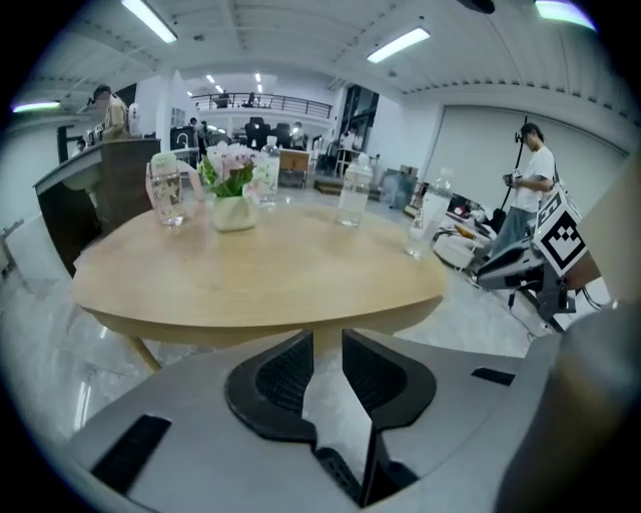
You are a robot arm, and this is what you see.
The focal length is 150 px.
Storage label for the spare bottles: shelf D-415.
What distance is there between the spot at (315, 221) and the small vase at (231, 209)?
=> 227 mm
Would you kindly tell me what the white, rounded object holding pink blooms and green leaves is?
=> It is a small flower vase.
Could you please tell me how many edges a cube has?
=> Twelve edges.
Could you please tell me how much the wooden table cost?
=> I can't tell the table's price from a photo.
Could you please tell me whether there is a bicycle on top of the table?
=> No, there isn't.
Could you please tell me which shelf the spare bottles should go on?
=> The spare bottles should go on shelf D-415.
